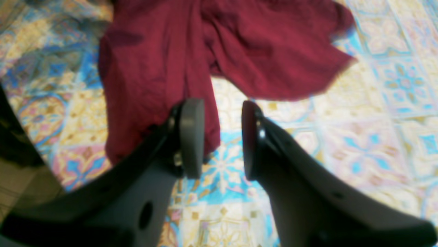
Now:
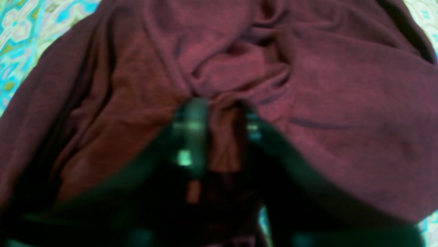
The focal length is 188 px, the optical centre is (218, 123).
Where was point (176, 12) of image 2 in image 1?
out of view
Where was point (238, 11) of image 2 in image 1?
out of view
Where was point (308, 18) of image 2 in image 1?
out of view
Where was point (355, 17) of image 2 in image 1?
out of view
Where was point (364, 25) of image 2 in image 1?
out of view
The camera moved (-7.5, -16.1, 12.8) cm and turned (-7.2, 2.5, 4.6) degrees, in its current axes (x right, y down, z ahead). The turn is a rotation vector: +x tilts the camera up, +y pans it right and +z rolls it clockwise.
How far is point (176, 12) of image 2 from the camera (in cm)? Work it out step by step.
Match in image 1: out of view, so can't triangulate
Estimated depth ≈ 14.6 cm
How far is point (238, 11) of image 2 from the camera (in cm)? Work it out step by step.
Match in image 1: out of view, so can't triangulate
Estimated depth ≈ 14.6 cm
